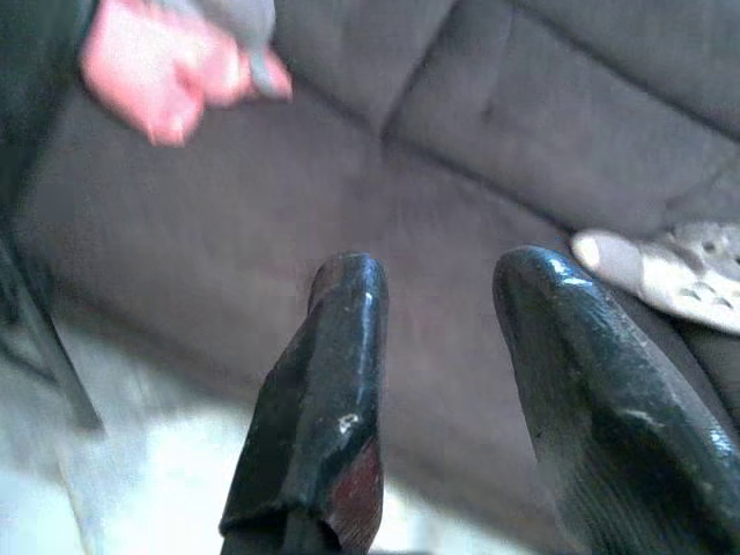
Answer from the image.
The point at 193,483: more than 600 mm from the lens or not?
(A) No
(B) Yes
(B)
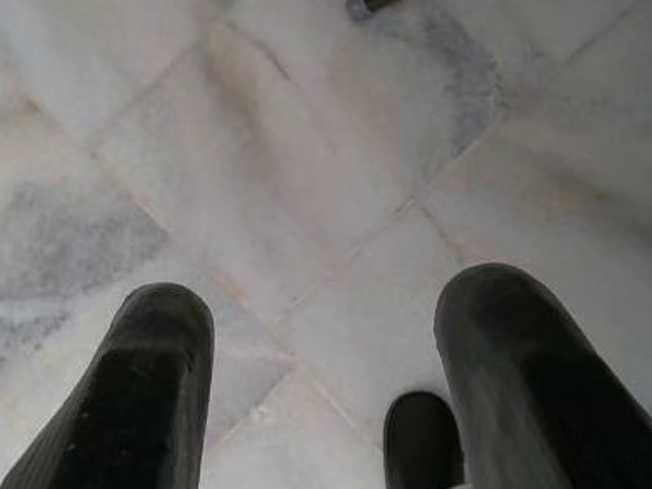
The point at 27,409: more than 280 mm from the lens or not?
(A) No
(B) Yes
(B)
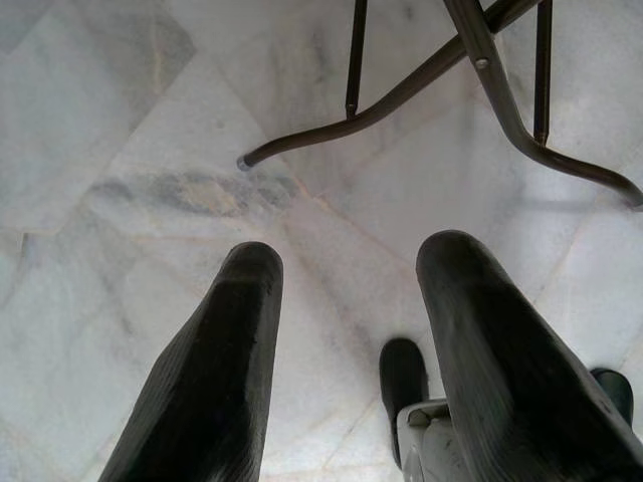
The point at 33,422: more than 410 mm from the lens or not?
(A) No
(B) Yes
(B)
